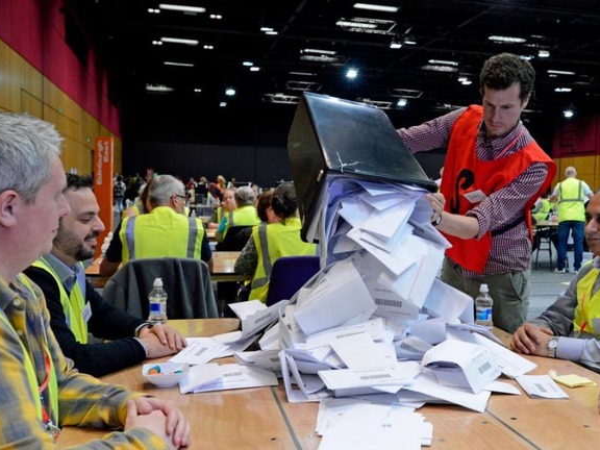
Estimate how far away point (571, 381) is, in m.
1.850
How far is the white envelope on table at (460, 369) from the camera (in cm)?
170.2
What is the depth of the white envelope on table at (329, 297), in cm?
172.9
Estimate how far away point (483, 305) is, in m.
2.555
